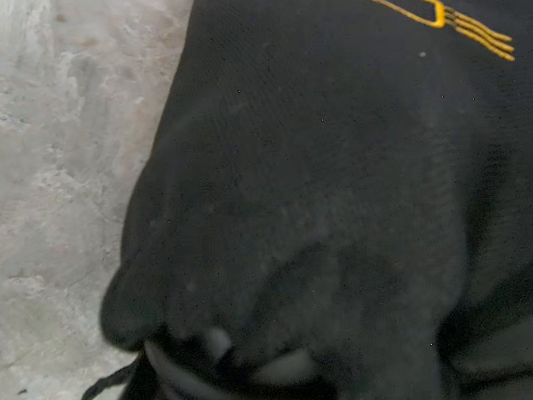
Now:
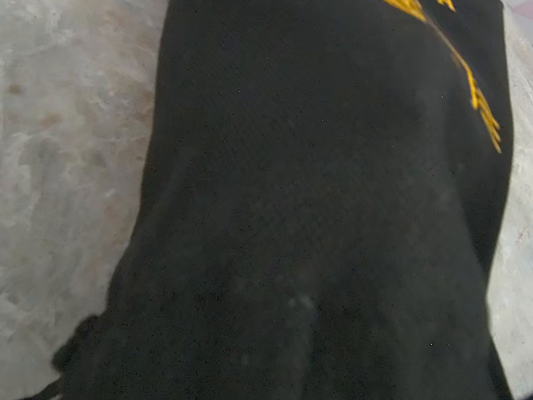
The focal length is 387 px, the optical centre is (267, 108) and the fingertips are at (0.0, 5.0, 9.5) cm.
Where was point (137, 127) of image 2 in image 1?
[160, 48]
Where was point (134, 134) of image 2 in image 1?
[157, 54]
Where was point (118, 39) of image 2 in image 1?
out of view
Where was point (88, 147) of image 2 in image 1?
[120, 63]
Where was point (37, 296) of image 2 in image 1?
[88, 173]
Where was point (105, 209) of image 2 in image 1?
[135, 112]
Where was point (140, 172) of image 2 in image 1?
[164, 84]
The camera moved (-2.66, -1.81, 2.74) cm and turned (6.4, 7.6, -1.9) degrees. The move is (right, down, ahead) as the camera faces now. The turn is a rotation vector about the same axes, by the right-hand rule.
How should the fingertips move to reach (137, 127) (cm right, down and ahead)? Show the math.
Match in image 1: (160, 48)
Lens distortion: small, but non-square pixels can throw off triangulation
Depth: about 17.7 cm
Right of the camera = (x - centre x) * depth / focal length = (137 - 267) * 17.7 / 387 = -5.9 cm
Down from the camera = (y - centre y) * depth / focal length = (127 - 108) * 17.7 / 387 = 0.9 cm
From the fingertips = (right, down, depth) - fingertips = (-5.9, 0.9, 17.7) - (0.0, 5.0, 9.5) = (-5.9, -4.1, 8.2) cm
Would closing now pinch that exact spot? no
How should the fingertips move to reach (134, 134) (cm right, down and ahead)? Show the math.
Match in image 1: (157, 54)
Lens distortion: small, but non-square pixels can throw off triangulation
Depth: about 17.5 cm
Right of the camera = (x - centre x) * depth / focal length = (134 - 267) * 17.5 / 387 = -6.0 cm
Down from the camera = (y - centre y) * depth / focal length = (134 - 108) * 17.5 / 387 = 1.2 cm
From the fingertips = (right, down, depth) - fingertips = (-6.0, 1.2, 17.5) - (0.0, 5.0, 9.5) = (-6.0, -3.8, 8.0) cm
Would closing now pinch that exact spot? no
